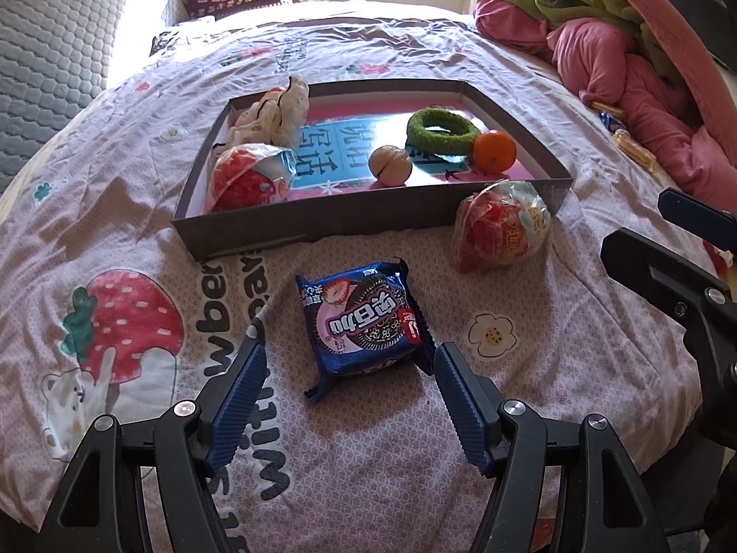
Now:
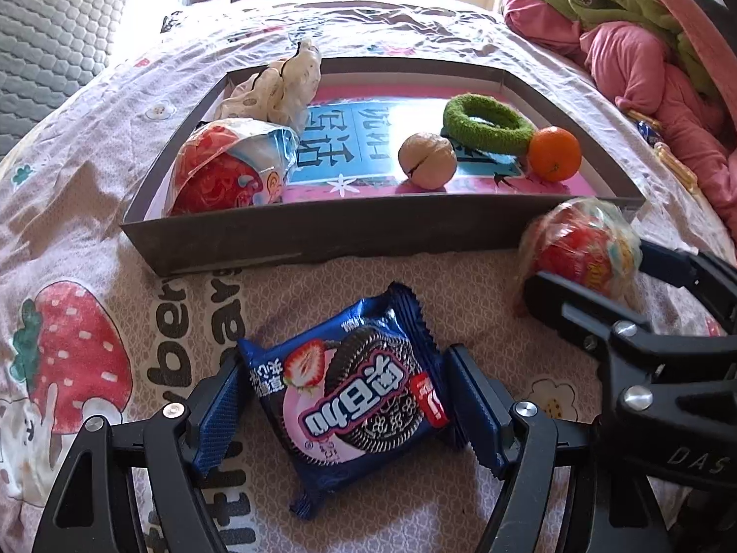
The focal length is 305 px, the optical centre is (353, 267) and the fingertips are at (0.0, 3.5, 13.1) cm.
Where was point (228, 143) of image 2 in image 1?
[251, 162]
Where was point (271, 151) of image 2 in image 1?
[280, 166]
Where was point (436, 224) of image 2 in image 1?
[397, 210]
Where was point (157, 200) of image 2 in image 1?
[192, 203]
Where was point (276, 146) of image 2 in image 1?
[283, 162]
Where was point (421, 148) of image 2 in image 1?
[384, 157]
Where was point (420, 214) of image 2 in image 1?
[383, 202]
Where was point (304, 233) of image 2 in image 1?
[305, 221]
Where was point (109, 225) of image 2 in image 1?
[144, 228]
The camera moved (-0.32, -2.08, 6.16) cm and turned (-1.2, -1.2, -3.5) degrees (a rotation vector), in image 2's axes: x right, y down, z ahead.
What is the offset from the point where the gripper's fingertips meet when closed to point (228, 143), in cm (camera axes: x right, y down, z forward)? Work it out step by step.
Match in image 1: (251, 162)
Lens distortion: too large to triangulate
Depth by eye ≈ 11.2 cm
Right of the camera ≈ -5.2 cm
Down from the camera ≈ -5.1 cm
From the fingertips = (right, down, depth) − fingertips = (-5.2, -5.1, 11.2) − (0.0, 3.5, 13.1) = (-5.2, -8.6, -1.9) cm
Between the fingers? no
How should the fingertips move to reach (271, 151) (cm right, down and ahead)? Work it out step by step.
Match in image 1: (280, 166)
Lens distortion: small
Corrected for the turn = (280, 166) rotated by (1.2, 1.2, 3.5) degrees = (293, 155)
Shift in x = 293 − 271 = 22 px
Pixels from centre = 293 − 353 = -60 px
Depth = (focal length × move right − pixels from centre × move ahead) / shift = (305 × (-0.32) − (-60) × 6.16) / 22 = (-97.6 − (-369.6)) / 22 = 272 / 22 = 12.4 cm
Right of the camera ≈ -3.6 cm
Down from the camera ≈ -5.1 cm
From the fingertips = (right, down, depth) − fingertips = (-3.6, -5.1, 12.4) − (0.0, 3.5, 13.1) = (-3.6, -8.6, -0.7) cm
Between the fingers? no
